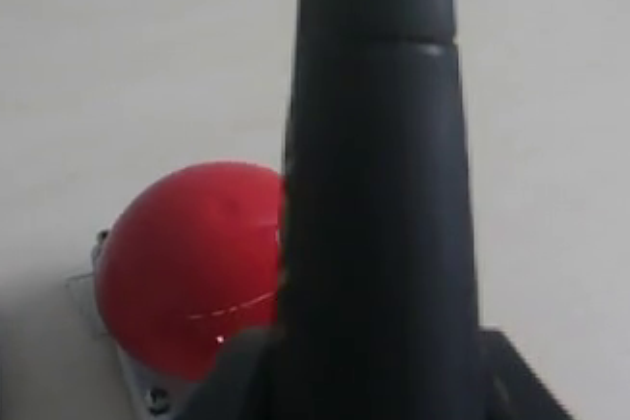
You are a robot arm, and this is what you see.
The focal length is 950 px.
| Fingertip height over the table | 232 mm. |
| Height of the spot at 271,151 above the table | 0 mm. |
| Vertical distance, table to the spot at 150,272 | 60 mm. |
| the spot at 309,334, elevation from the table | 261 mm. |
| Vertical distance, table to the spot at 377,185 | 269 mm. |
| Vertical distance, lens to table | 340 mm. |
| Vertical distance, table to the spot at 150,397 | 28 mm. |
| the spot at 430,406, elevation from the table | 261 mm. |
